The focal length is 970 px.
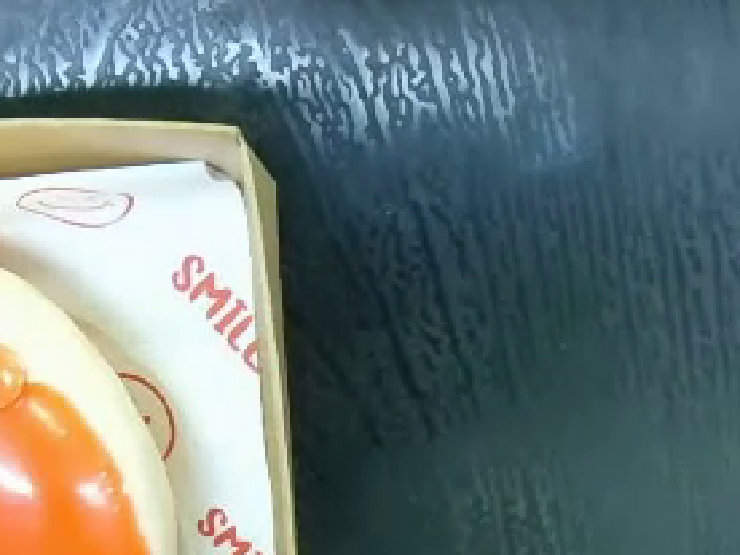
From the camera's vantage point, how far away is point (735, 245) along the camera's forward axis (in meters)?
0.18

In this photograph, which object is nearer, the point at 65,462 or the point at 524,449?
the point at 65,462

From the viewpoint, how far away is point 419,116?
0.17 meters

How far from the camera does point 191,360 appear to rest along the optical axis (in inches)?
5.73

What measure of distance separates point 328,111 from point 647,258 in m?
0.07

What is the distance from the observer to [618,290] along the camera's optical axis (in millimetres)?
180

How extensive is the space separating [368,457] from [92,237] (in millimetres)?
74

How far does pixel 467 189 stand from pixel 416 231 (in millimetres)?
12

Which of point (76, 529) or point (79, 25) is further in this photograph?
point (79, 25)

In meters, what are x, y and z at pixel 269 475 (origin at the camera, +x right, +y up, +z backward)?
(-0.016, -0.031, -0.149)

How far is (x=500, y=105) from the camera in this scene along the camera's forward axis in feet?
0.56

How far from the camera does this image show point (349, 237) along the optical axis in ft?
0.58

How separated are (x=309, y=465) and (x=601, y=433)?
0.06 m

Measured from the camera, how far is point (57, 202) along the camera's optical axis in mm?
141

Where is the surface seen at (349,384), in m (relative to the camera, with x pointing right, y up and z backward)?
(-0.004, -0.020, -0.183)

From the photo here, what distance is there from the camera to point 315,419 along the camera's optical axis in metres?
0.18

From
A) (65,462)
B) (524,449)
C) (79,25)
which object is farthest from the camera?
(524,449)

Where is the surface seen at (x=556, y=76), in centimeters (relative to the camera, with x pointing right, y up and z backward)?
(3.3, 3.6, -17.0)

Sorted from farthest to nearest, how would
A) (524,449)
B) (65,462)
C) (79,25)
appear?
(524,449), (79,25), (65,462)

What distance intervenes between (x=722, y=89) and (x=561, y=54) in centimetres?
3.1

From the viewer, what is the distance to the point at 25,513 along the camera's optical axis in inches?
4.99

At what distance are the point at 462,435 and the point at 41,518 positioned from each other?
0.09 metres

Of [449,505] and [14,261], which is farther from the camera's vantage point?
[449,505]
